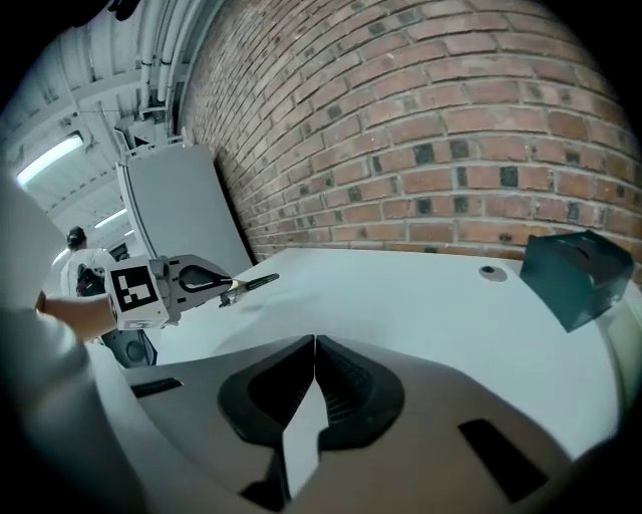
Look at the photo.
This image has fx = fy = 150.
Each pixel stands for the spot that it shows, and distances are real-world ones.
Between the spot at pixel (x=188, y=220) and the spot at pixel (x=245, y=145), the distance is 499 millimeters.
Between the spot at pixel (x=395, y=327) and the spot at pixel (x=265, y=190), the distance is 713 millimeters.
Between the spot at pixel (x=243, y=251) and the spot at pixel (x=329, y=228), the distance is 663 millimeters.
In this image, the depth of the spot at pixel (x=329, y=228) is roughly 522 millimeters.
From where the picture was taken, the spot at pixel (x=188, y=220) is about 664 millimeters away.
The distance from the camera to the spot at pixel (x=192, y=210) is 674 millimeters.
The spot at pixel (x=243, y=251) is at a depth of 923 millimeters.
